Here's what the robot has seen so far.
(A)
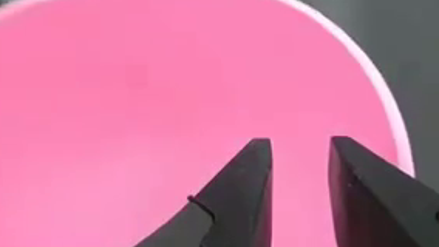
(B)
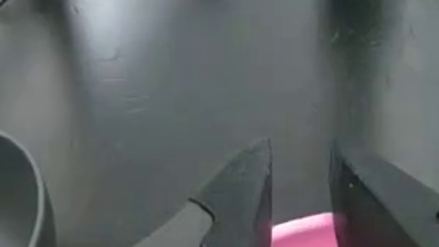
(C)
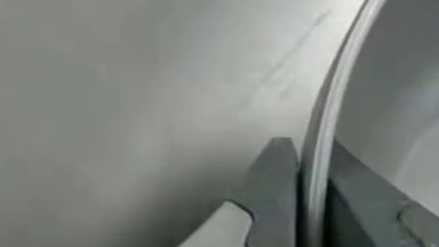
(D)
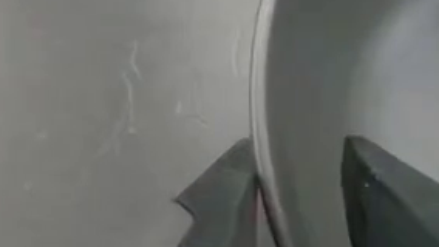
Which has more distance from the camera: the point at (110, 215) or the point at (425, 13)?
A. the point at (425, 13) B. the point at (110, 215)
B. the point at (110, 215)
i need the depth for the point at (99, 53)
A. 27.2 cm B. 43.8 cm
A. 27.2 cm
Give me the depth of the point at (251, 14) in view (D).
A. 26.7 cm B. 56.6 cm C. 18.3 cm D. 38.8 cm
A. 26.7 cm
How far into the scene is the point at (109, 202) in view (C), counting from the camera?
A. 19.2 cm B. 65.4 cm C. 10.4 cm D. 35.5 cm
A. 19.2 cm
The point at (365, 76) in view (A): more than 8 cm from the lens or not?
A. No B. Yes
B. Yes
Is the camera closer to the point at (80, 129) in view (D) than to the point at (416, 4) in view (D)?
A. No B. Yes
A. No
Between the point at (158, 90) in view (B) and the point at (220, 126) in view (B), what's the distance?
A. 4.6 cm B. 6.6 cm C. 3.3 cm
B. 6.6 cm
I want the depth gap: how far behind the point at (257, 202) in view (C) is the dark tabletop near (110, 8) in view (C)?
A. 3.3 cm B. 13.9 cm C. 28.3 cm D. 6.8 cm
B. 13.9 cm
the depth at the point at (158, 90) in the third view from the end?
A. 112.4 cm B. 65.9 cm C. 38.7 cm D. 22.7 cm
C. 38.7 cm
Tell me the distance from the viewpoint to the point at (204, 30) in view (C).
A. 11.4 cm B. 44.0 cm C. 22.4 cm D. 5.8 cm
C. 22.4 cm
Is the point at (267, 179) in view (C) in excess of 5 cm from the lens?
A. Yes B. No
A. Yes
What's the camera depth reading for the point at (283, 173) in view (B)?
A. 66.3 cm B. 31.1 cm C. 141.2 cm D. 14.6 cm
B. 31.1 cm
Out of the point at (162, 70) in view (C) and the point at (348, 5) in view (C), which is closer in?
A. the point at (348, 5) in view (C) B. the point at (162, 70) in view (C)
B. the point at (162, 70) in view (C)
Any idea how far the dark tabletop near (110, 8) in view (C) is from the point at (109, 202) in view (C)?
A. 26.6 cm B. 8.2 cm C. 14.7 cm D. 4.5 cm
B. 8.2 cm
